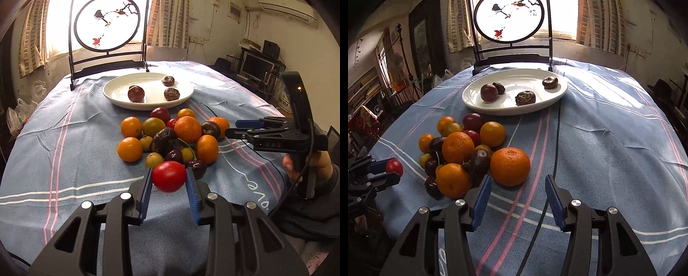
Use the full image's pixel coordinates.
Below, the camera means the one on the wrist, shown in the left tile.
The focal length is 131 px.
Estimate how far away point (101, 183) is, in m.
0.153
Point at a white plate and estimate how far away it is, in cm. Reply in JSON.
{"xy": [119, 93], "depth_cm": 34.1}
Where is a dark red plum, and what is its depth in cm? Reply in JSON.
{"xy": [135, 93], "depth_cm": 29.2}
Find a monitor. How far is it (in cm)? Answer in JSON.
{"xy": [257, 65], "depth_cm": 114.3}
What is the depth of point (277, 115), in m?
0.374
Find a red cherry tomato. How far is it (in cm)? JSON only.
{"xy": [168, 176], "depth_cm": 10.7}
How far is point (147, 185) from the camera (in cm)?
9.3
